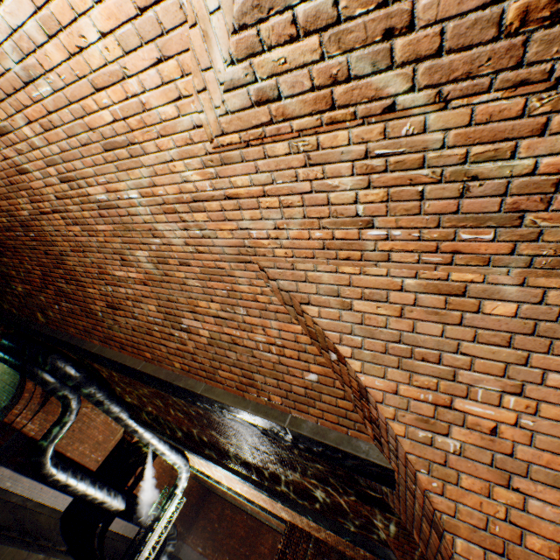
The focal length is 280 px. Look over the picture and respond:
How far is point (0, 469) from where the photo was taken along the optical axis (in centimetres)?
1028

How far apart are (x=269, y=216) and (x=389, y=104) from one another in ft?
2.97

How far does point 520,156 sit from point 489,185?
0.14m

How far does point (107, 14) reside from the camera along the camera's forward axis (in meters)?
1.33

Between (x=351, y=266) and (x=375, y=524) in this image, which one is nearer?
(x=351, y=266)

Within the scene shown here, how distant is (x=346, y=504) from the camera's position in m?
5.52

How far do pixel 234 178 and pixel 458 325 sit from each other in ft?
5.18

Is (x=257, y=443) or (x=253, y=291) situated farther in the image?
(x=257, y=443)

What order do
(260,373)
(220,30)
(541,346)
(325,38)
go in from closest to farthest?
(325,38) < (220,30) < (541,346) < (260,373)

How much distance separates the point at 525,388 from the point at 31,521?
16629 mm

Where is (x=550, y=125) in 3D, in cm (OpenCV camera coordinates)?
(96, -54, 99)

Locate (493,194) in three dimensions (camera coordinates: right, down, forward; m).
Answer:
(0.92, -0.37, 1.20)

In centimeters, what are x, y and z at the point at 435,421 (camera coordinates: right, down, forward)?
(99, 90, 178)

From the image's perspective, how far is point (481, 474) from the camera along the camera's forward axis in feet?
5.46

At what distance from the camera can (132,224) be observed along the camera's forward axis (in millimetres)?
2572

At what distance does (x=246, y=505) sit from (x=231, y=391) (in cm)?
1600

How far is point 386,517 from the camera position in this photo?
4859mm

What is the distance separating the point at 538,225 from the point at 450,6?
35.8 inches

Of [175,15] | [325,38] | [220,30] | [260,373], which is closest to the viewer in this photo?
[325,38]

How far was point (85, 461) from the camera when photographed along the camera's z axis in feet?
42.1

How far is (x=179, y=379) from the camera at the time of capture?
3801mm

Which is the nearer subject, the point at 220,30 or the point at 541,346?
the point at 220,30

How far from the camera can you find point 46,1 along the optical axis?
4.56ft
